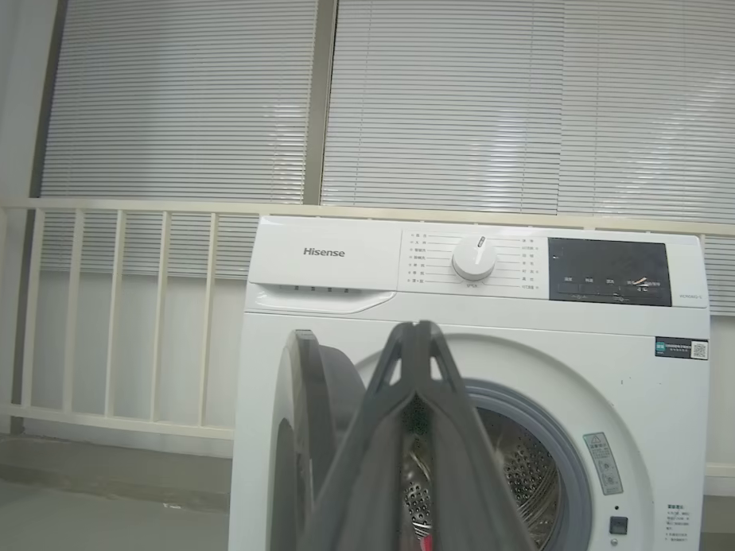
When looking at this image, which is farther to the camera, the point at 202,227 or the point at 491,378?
the point at 202,227

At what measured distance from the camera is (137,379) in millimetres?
1423

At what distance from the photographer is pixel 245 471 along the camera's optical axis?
0.506m

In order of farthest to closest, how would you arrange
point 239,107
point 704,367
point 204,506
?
point 239,107 → point 204,506 → point 704,367

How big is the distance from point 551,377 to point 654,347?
0.422 feet

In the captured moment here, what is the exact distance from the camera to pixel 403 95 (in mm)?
1381

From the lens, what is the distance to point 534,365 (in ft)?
1.519

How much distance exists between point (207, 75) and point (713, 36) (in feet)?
5.986

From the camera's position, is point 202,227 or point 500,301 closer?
point 500,301

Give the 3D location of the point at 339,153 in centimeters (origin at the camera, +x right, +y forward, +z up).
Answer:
(-9.5, 140.6, 42.5)

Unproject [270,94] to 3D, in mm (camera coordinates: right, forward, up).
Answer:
(-347, 1472, 653)

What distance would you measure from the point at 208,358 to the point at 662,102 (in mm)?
1800

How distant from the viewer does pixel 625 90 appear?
49.02 inches

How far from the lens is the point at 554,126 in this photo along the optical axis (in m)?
1.275

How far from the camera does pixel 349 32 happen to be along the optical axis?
56.63 inches

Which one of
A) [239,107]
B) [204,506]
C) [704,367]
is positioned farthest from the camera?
[239,107]

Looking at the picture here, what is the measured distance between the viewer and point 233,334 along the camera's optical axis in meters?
1.391

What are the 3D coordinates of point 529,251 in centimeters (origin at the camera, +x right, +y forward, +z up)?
(20.5, 47.2, 3.0)

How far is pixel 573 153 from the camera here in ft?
4.119

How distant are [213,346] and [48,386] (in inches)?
24.57

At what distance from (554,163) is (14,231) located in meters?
1.954

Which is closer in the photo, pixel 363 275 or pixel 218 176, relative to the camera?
pixel 363 275

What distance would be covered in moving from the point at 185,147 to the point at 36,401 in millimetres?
1060
